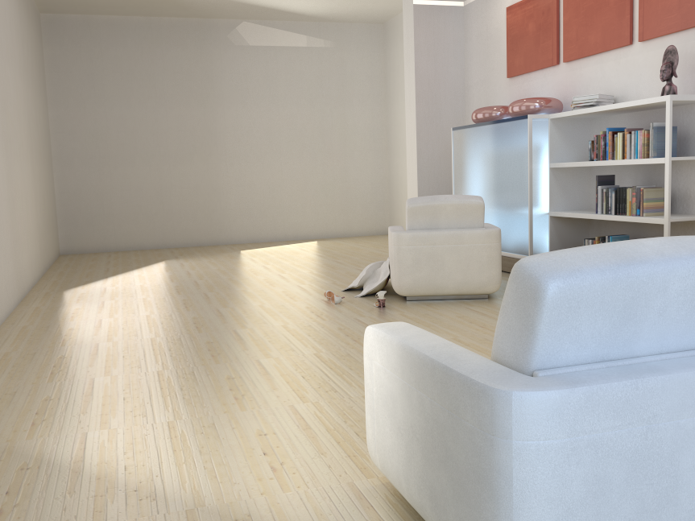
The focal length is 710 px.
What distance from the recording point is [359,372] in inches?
150

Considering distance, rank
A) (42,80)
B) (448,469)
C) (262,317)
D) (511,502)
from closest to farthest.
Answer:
(511,502) < (448,469) < (262,317) < (42,80)

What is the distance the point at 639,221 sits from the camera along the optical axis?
18.8 ft

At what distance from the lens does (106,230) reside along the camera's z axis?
11096 millimetres

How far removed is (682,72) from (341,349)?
3.74m

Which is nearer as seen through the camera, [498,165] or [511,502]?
[511,502]

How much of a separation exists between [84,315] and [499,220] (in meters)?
4.15

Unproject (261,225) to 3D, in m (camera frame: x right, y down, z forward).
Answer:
(-1.43, -0.59, 11.82)

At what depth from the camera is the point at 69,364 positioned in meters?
4.20

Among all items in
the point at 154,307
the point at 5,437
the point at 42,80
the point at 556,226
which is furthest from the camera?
the point at 42,80

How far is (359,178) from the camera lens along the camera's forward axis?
1225cm

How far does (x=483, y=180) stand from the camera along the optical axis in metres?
7.69

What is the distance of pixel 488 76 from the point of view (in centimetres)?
880

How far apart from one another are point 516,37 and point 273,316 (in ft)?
15.2

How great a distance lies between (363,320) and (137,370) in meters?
1.75

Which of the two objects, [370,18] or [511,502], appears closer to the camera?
[511,502]

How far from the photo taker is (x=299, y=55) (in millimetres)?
11726

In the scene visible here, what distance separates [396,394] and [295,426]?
3.42 ft

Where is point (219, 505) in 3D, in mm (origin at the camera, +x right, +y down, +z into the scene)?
(-413, 791, 2306)

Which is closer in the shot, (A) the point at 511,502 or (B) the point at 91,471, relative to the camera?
(A) the point at 511,502

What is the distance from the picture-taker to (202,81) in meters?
11.3

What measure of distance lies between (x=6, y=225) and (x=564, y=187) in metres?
5.11

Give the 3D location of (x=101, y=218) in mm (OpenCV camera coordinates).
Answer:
(-3815, -648, 11053)
